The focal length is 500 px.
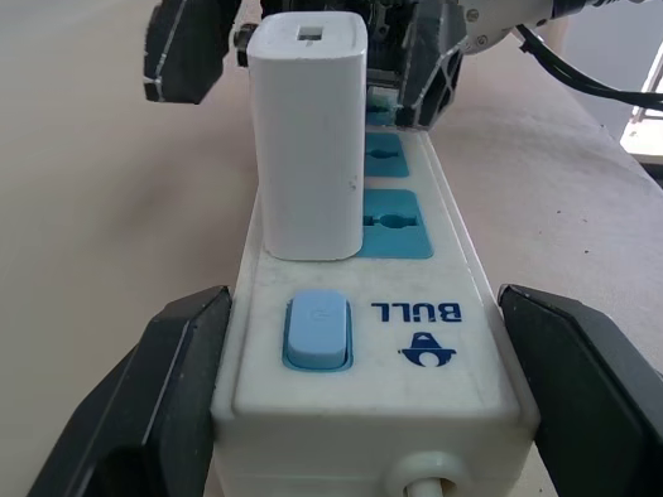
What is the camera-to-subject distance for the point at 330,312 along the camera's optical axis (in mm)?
95

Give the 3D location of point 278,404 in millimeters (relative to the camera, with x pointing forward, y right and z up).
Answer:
(81, -9, -26)

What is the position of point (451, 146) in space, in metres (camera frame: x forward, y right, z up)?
(0.251, 0.059, 0.050)

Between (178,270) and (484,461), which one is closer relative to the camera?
(484,461)

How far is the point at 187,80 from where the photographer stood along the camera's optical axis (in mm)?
130

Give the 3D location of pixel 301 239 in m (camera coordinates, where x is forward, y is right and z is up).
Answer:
(0.108, -0.007, 0.002)

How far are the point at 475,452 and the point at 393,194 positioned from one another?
7.5 centimetres

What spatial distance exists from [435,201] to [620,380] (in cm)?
8.0

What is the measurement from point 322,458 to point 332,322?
2.4 centimetres

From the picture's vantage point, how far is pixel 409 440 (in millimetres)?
83

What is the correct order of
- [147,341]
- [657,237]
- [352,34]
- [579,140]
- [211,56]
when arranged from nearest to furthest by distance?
[147,341]
[352,34]
[211,56]
[657,237]
[579,140]

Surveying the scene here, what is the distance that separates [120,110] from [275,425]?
239 mm

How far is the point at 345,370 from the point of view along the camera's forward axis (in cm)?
8.8

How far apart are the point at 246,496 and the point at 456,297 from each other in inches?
2.28

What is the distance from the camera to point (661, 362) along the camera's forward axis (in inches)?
5.52

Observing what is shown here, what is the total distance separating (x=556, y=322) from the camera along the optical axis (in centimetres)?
8.2

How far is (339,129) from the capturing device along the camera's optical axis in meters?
0.094

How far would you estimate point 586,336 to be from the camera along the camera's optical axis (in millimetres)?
74

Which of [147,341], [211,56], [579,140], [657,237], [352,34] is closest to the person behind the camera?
[147,341]

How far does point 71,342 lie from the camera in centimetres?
13.4

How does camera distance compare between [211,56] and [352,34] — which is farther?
[211,56]

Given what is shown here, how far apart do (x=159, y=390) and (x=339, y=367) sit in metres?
0.034
